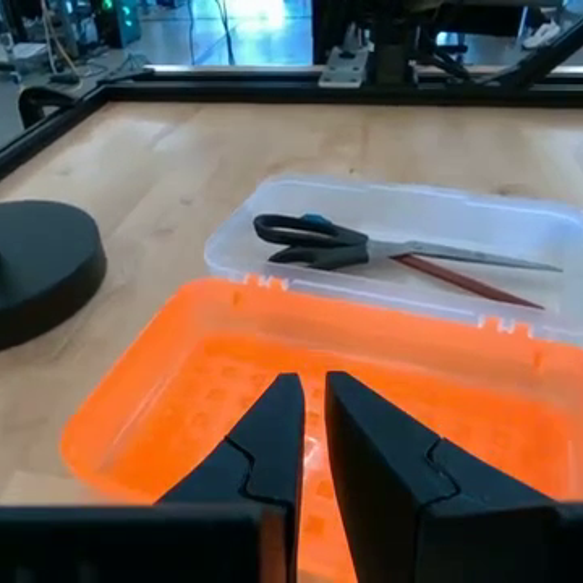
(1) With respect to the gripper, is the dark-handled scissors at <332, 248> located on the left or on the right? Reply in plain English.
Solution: I'd say right.
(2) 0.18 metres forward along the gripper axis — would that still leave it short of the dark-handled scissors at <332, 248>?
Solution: Yep
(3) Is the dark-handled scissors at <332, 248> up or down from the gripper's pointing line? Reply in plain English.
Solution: It's down.
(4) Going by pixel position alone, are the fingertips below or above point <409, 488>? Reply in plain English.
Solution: The fingertips appear above point <409, 488> in the image.
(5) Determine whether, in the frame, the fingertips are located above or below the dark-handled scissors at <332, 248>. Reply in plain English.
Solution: In the frame, the fingertips are below the dark-handled scissors at <332, 248>.
